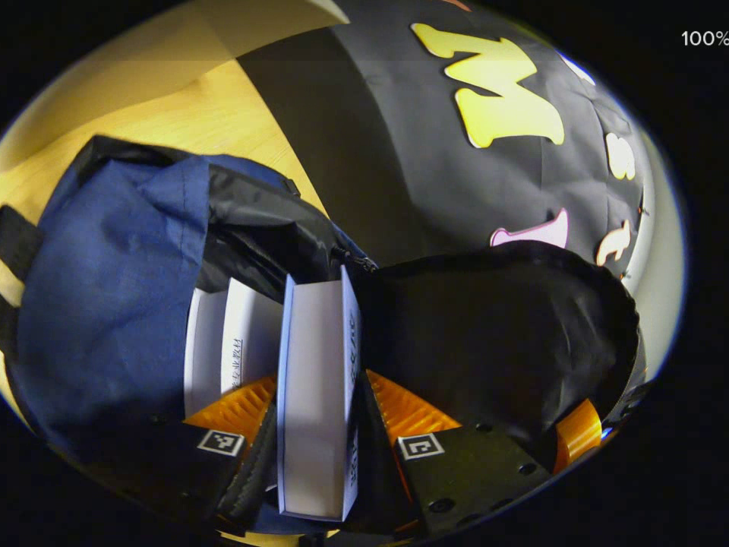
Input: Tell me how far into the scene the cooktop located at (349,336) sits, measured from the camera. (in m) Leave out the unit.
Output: not found
